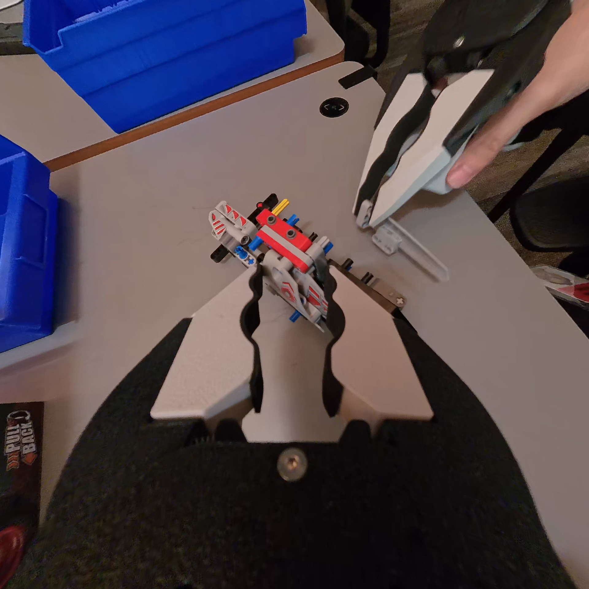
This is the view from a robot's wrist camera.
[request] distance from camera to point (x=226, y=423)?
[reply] 60 mm
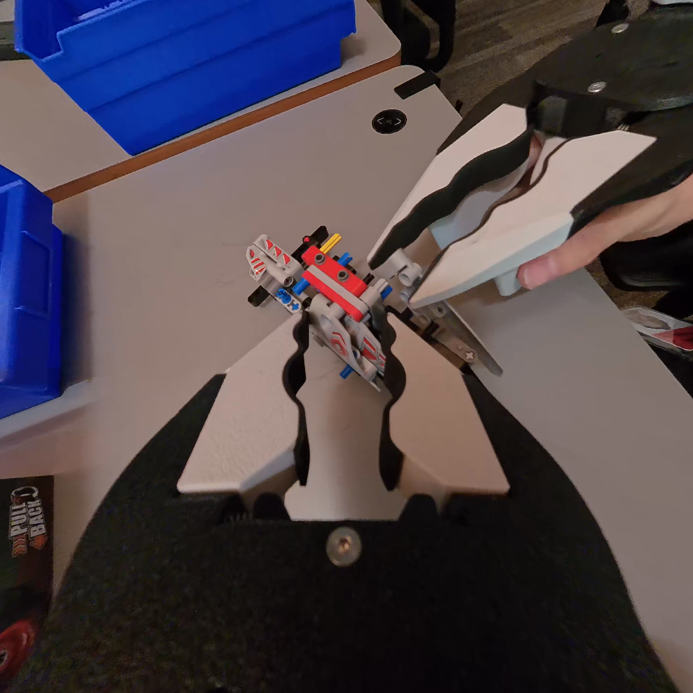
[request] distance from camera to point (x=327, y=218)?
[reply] 268 mm
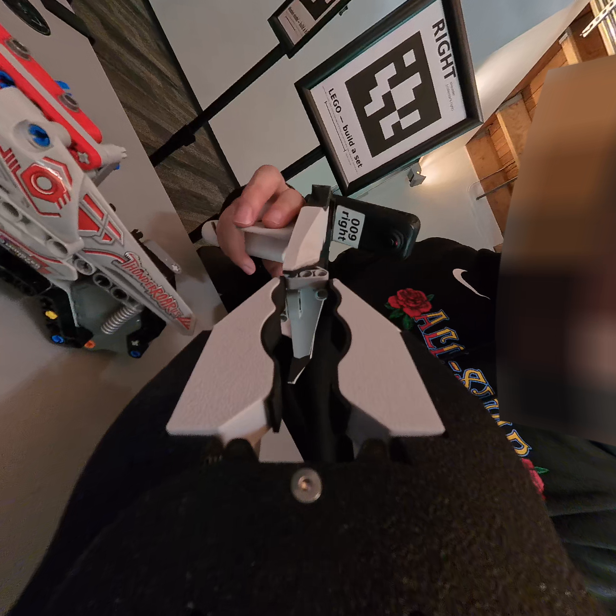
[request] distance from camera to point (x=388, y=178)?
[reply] 3504 mm
